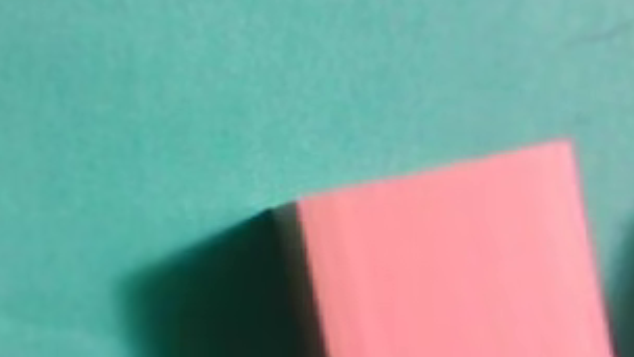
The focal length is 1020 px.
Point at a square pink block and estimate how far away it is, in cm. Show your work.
Position in the image: (455, 301)
Edge pixels: (313, 338), (598, 276)
Apparent span = sqrt((598 - 313)**2 + (338 - 276)**2) = 292 px
Actual span ~ 3.1 cm
Depth = focal length * actual span / apparent span = 1020 * 3.1 / 292 = 10.8 cm
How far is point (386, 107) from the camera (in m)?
0.139
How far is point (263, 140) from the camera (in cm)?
13.9
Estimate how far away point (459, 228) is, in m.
0.110
